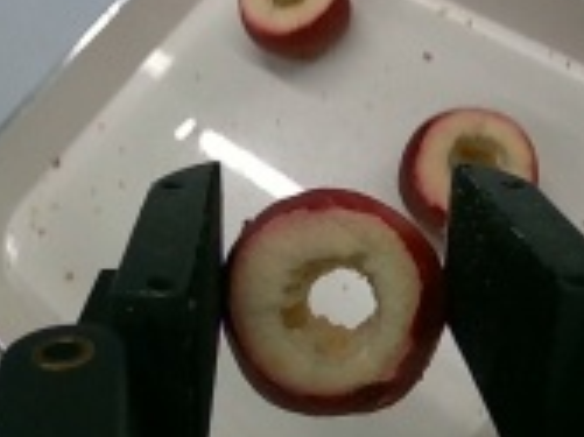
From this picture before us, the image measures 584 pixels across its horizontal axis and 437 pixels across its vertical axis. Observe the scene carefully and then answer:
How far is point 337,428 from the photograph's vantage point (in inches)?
6.65

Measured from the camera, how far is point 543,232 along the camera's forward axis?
0.259 feet

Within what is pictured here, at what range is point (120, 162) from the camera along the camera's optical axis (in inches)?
8.29

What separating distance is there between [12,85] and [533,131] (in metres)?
0.158

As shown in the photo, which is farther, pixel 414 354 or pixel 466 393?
pixel 466 393

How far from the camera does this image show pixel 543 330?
7.2 centimetres

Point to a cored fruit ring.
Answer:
(337, 302)

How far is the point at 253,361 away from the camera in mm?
83

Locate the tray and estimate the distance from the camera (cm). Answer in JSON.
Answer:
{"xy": [61, 127], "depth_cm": 21.5}

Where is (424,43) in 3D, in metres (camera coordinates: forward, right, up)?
(0.198, 0.035, 0.046)

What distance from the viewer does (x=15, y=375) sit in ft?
0.212

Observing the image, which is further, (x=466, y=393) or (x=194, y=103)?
(x=194, y=103)

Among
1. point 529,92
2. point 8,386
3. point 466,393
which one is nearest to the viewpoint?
point 8,386

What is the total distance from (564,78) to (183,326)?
0.474ft

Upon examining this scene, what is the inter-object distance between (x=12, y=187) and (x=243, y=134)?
0.068 m

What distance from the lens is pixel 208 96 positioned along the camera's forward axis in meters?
0.211

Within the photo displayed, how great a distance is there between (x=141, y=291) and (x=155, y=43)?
6.49 inches

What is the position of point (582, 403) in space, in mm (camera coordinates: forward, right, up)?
(72, 27, -17)

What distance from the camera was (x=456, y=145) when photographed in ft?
0.544
